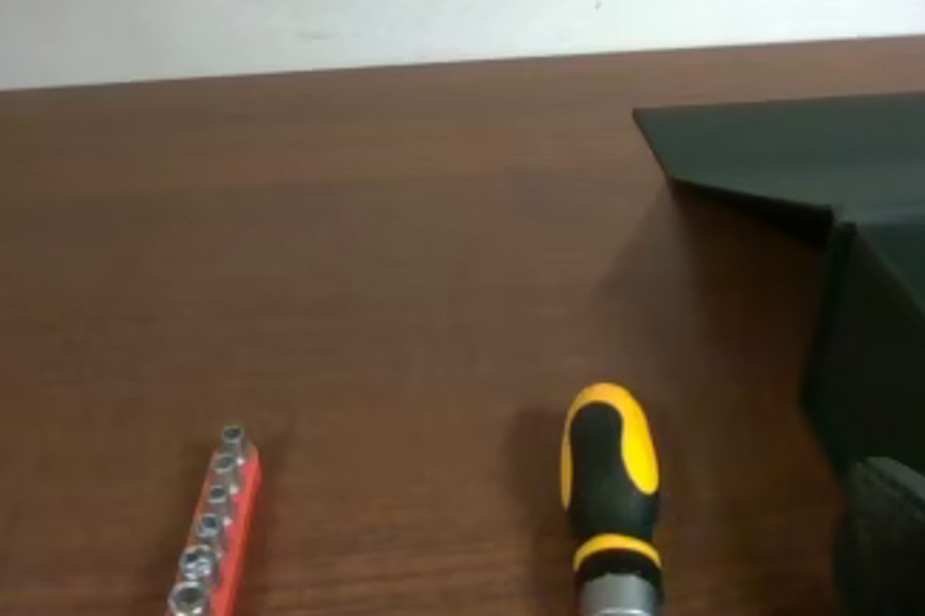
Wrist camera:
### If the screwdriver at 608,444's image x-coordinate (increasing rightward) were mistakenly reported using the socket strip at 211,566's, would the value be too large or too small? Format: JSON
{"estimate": "too small"}

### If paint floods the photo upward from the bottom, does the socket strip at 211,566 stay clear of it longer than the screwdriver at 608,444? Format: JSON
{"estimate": "no"}

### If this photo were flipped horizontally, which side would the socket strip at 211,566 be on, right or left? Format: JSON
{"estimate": "right"}

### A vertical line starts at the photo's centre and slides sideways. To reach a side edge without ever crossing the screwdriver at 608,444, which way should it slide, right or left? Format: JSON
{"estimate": "left"}

